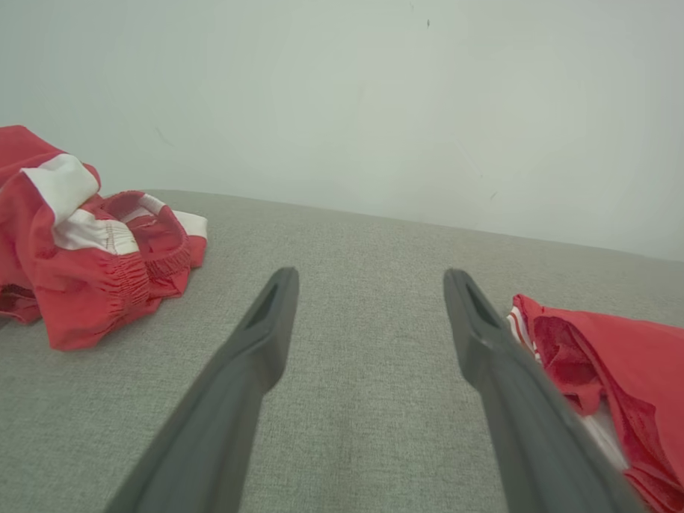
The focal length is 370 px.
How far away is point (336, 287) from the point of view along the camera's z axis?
12.36 inches

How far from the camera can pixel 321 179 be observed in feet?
2.091

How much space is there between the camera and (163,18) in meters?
0.534

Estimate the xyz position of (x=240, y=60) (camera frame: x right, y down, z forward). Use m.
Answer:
(-0.155, -0.298, 0.556)

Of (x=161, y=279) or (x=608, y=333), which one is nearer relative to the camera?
(x=608, y=333)

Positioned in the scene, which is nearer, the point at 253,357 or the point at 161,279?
the point at 253,357

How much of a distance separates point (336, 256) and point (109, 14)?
0.519 meters

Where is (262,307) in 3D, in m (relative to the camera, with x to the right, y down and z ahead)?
(-0.020, 0.013, 0.091)

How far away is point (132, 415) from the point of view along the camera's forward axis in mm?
205

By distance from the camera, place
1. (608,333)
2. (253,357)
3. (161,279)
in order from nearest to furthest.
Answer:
(253,357) < (608,333) < (161,279)

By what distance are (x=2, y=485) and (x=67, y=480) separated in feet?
0.099

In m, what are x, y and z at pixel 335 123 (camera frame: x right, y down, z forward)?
(-0.011, -0.218, 0.594)

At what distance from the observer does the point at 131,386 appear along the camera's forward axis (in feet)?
0.717

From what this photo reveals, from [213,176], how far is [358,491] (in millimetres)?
578

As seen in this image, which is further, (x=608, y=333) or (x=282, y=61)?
(x=282, y=61)

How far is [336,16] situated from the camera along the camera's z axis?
1.728 feet

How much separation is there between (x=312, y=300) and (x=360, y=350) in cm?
6.3

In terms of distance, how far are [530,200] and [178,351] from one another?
2.071ft

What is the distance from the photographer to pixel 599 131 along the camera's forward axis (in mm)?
586

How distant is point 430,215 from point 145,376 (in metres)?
0.546

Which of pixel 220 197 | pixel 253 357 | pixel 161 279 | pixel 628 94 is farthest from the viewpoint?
pixel 628 94

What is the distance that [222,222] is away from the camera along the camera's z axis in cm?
40.5

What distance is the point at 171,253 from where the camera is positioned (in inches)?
10.89
